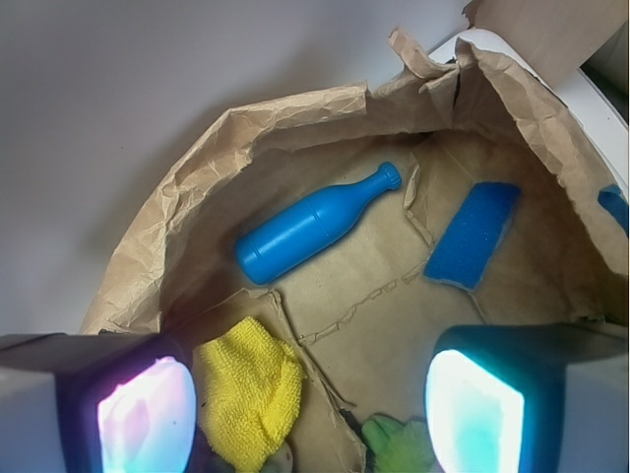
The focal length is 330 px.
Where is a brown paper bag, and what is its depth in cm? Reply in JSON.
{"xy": [296, 109], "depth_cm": 13.1}
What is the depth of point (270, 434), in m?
0.178
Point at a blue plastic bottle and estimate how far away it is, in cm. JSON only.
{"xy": [306, 227], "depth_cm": 19.4}
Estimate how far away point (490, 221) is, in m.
0.179
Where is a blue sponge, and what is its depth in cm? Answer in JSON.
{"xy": [474, 236], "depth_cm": 17.9}
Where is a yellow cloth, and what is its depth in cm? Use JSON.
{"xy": [251, 389], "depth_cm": 17.9}
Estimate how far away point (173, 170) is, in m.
0.136
